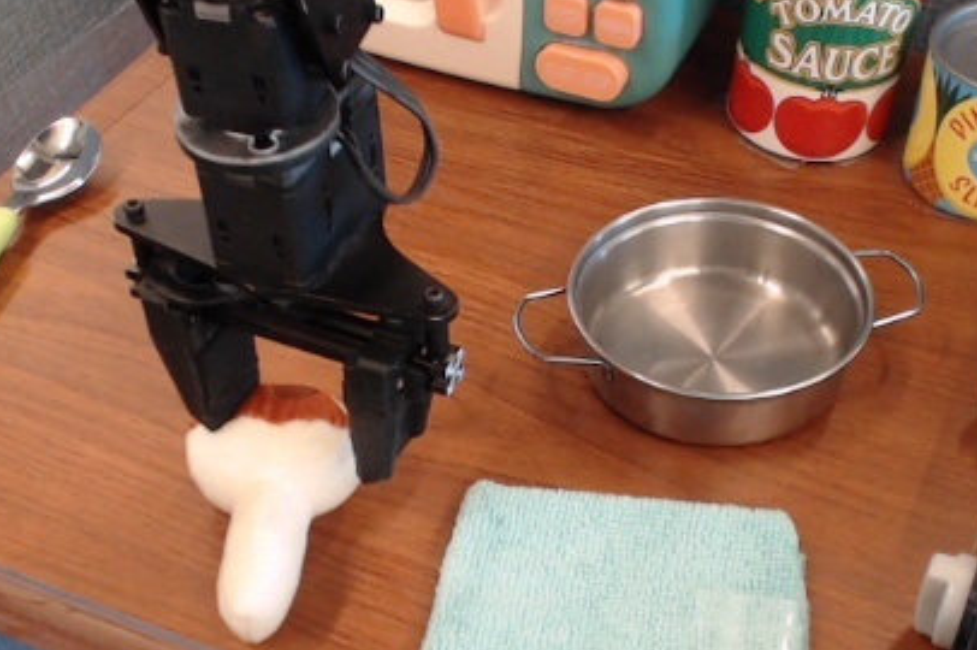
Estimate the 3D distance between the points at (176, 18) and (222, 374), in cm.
12.6
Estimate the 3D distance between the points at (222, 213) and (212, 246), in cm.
1.4
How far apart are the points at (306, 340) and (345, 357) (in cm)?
1.2
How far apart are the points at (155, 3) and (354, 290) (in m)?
0.084
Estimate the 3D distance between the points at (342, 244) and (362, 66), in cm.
4.6
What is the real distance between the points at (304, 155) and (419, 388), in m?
0.076
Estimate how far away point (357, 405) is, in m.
0.390
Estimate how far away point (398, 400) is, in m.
0.383
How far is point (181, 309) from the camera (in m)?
0.397
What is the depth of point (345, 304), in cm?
37.2
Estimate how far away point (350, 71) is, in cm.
36.7
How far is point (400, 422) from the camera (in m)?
0.390
